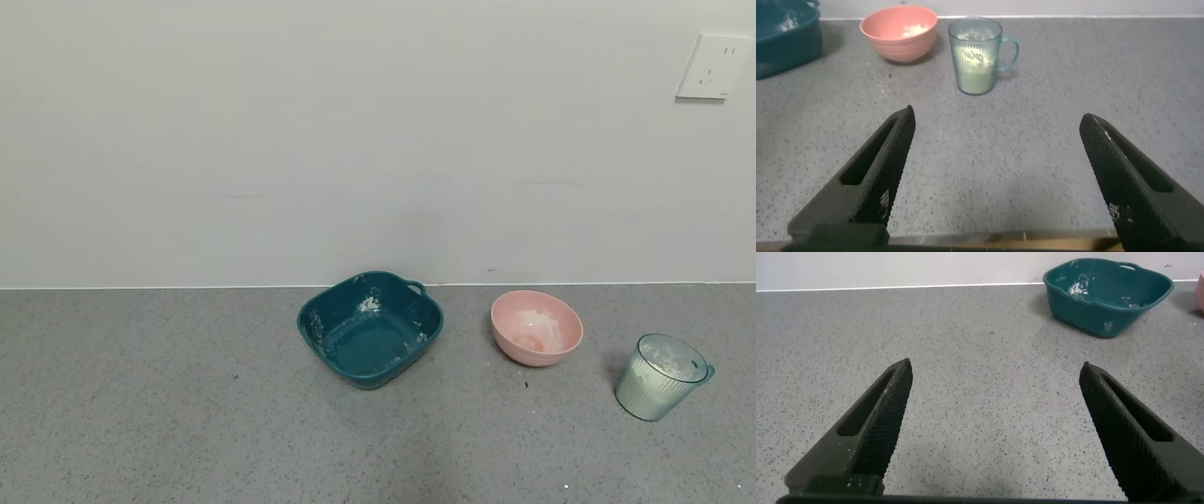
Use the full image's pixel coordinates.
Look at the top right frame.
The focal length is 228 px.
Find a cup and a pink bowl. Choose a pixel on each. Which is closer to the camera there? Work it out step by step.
Cup: pixel (976, 54), depth ≈ 34.8 cm
Pink bowl: pixel (899, 31), depth ≈ 50.7 cm
Depths: 34.8 < 50.7
Closer to the camera: cup
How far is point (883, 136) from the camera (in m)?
0.096
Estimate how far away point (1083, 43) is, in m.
0.536
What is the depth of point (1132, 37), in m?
0.558
